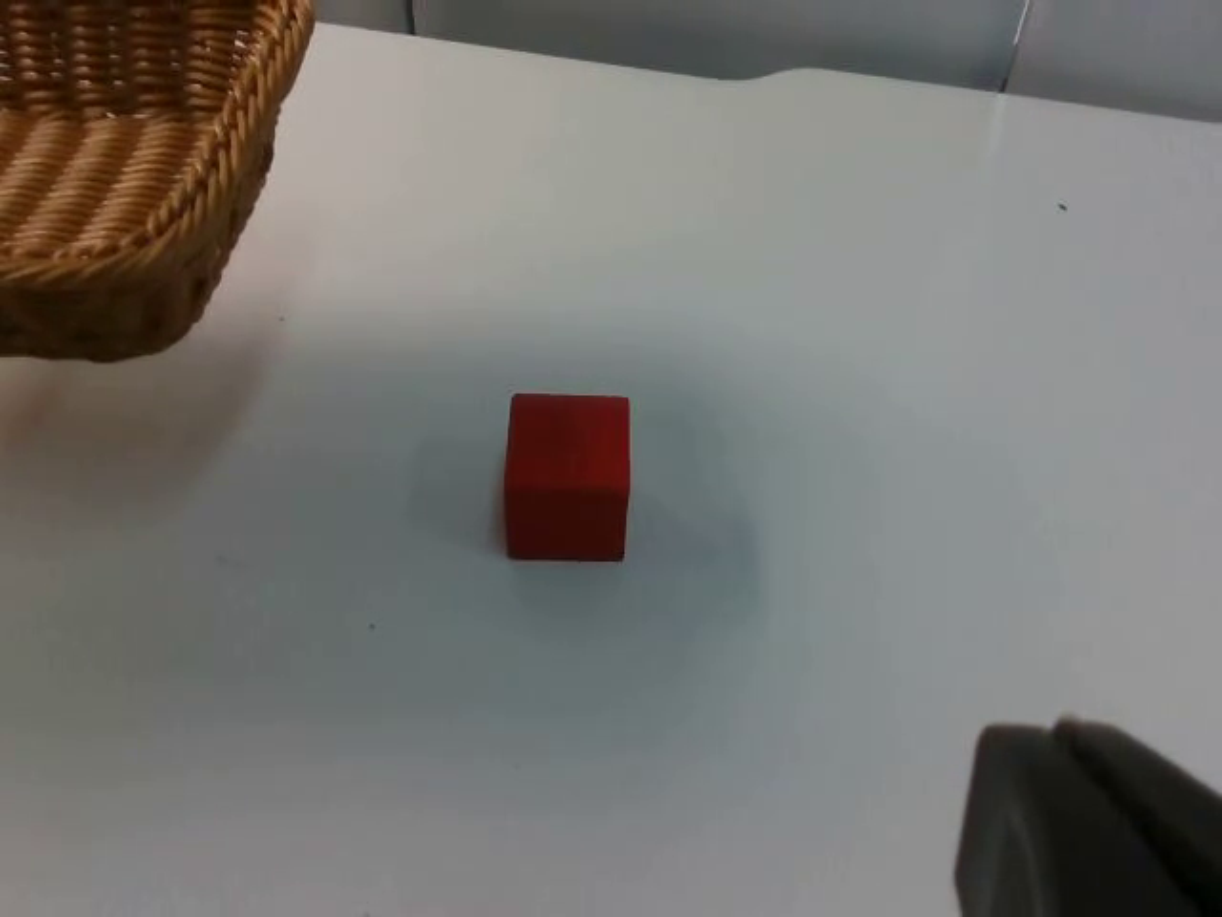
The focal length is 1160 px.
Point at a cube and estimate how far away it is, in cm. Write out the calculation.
Pixel: (568, 476)
Edges: (567, 396), (567, 560)
Span in the image = 560 - 396 = 164 px
True span ≈ 6.7 cm
Distance from the camera = focal length * true span / span in the image = 1160 * 6.7 / 164 = 47.4 cm
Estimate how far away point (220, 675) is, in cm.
44.0
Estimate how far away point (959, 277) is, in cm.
61.8
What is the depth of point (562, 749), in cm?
42.2
